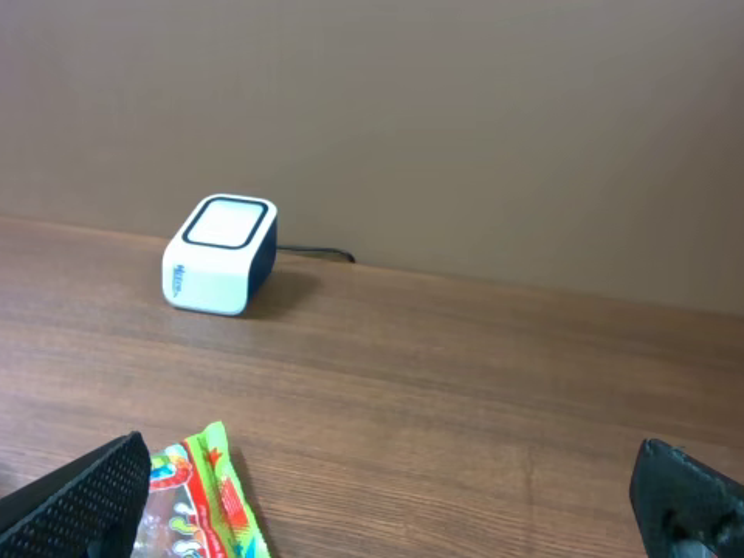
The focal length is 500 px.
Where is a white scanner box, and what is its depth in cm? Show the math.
Position in the image: (217, 262)
Edges: (168, 246), (274, 261)
Span in the image = sqrt((274 - 168)**2 + (261 - 246)**2) = 107 px
True span ~ 10.5 cm
Depth = focal length * true span / span in the image = 500 * 10.5 / 107 = 49.1 cm
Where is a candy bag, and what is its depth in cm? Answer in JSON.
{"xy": [197, 520], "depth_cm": 25.8}
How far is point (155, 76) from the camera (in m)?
0.580
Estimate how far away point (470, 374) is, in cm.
44.9
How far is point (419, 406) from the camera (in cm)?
40.1
